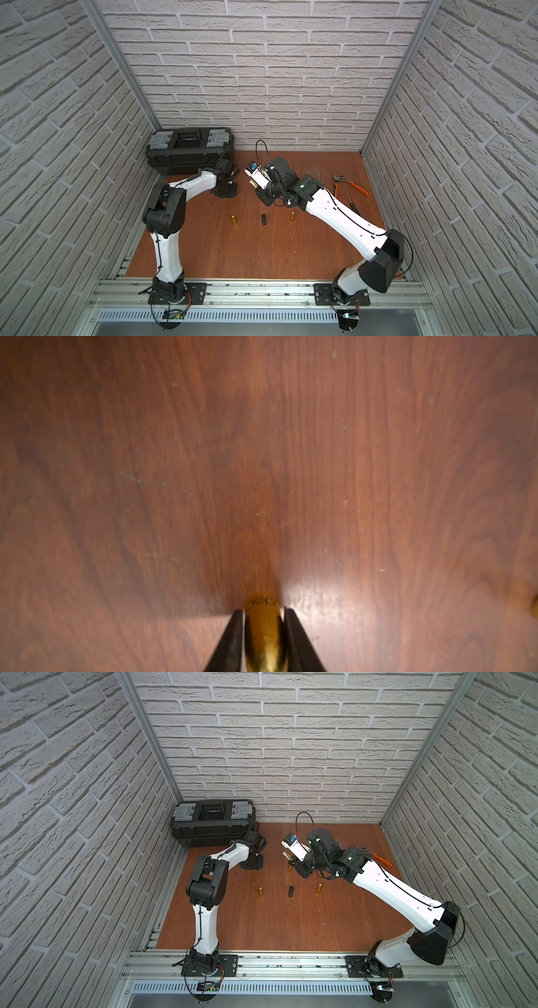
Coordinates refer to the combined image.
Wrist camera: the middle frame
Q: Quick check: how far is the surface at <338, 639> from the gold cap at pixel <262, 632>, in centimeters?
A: They're about 6.2cm apart.
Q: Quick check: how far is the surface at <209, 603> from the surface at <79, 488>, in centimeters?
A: They're about 8.5cm apart.
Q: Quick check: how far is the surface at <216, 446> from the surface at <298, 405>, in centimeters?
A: They're about 4.5cm apart.
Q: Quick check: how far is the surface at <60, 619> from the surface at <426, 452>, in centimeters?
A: They're about 21.2cm apart.
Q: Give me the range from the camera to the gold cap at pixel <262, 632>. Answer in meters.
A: That's 0.078m.
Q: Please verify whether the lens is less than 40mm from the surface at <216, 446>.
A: Nope
